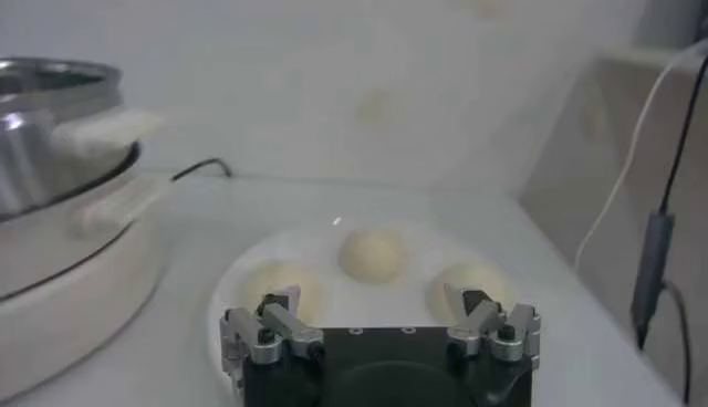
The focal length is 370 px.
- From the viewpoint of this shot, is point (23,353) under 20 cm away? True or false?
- false
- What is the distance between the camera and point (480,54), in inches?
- 23.0 in
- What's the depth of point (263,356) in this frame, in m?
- 0.139 m
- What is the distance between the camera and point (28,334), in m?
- 0.264 m
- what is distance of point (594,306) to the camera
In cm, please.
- 42.2 cm
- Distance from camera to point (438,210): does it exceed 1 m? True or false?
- false
